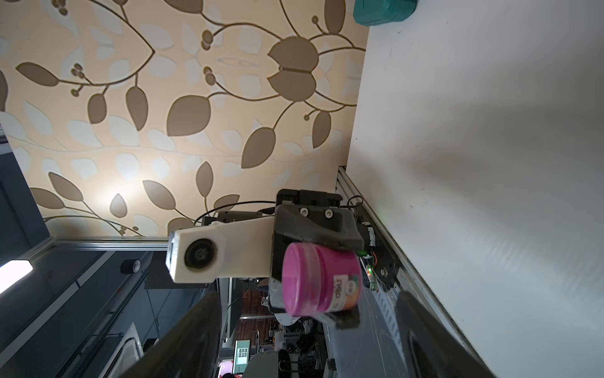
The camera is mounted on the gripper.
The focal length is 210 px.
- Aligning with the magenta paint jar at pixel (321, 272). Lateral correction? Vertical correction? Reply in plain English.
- 8 mm to the right and 9 mm up to line up with the magenta paint jar at pixel (321, 272).
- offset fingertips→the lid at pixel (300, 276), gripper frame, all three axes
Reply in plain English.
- The move is 2 mm to the left, 9 mm up and 9 mm forward.
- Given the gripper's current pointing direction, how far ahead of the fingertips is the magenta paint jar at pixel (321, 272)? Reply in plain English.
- 11 mm in the pointing direction.
